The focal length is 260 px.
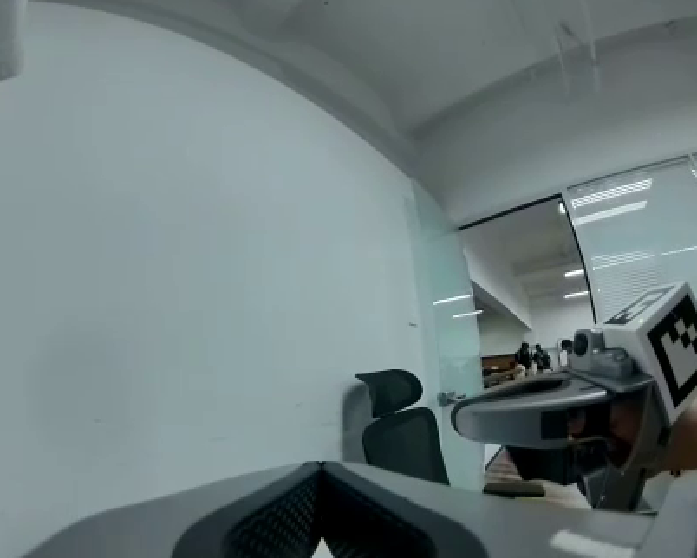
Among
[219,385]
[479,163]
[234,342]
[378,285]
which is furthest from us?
[479,163]

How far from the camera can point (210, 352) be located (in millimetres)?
604

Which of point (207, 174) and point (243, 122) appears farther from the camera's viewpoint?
point (243, 122)

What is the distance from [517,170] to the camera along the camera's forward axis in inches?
81.53

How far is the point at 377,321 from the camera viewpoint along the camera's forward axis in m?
1.17

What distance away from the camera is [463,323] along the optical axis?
6.019 ft

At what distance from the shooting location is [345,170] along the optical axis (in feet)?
4.51

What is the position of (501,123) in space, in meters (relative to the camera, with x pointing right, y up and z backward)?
(1.395, 1.473, -2.175)

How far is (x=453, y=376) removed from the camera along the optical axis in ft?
4.92

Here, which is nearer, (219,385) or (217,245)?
(219,385)

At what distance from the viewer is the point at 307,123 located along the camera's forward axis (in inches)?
50.24

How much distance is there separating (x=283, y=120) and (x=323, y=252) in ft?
2.19

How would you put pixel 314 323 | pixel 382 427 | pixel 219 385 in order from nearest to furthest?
pixel 219 385
pixel 382 427
pixel 314 323

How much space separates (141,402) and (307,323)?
56.1 centimetres

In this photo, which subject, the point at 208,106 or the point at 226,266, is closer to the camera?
the point at 226,266

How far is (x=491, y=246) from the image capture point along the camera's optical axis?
447.9cm

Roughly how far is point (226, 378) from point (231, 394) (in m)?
0.04

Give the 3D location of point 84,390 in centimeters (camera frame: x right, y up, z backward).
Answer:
(-56.0, -20.5, -36.0)

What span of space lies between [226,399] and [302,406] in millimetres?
258

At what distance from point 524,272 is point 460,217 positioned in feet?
14.40

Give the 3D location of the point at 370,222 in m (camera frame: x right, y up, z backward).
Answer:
(0.112, 0.294, -1.379)

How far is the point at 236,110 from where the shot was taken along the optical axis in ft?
3.13

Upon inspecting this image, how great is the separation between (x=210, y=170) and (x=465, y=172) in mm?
2301
